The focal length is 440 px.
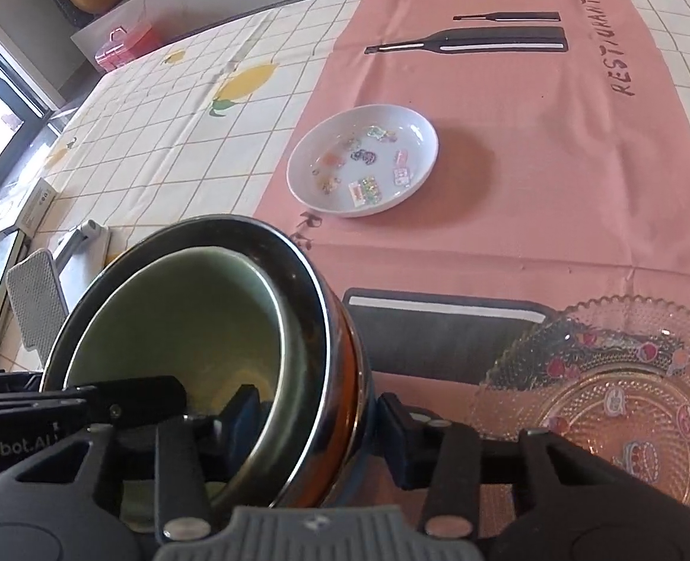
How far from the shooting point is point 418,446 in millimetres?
89

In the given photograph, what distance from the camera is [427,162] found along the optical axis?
0.832 feet

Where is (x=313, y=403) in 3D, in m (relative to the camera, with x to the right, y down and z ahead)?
(-0.007, 0.029, 0.100)

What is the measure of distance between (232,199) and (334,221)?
93 mm

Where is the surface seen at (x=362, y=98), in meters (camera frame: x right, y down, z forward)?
(0.015, -0.142, 0.327)

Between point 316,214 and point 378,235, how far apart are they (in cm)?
4.8

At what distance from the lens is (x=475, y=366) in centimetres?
19.4

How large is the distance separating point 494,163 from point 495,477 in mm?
210

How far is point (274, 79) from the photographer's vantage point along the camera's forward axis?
0.392 meters

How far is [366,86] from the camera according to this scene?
1.095ft

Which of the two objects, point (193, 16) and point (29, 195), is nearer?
point (29, 195)

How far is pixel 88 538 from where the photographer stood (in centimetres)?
4.7

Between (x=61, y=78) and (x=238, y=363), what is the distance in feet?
9.080

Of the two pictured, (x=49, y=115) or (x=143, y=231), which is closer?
(x=143, y=231)

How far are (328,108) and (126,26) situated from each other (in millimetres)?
2098

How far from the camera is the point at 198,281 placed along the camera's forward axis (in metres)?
0.141

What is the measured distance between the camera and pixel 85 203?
41.0cm

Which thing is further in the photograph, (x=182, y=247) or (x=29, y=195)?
(x=29, y=195)

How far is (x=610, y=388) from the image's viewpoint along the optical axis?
0.162 meters

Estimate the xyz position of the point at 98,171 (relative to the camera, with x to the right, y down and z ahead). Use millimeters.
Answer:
(-275, -126, 437)

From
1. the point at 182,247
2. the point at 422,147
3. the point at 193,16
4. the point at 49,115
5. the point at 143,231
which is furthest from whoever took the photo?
the point at 49,115

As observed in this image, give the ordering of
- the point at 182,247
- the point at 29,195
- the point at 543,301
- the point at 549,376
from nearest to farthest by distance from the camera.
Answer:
the point at 182,247 → the point at 549,376 → the point at 543,301 → the point at 29,195

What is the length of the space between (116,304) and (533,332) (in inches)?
6.79
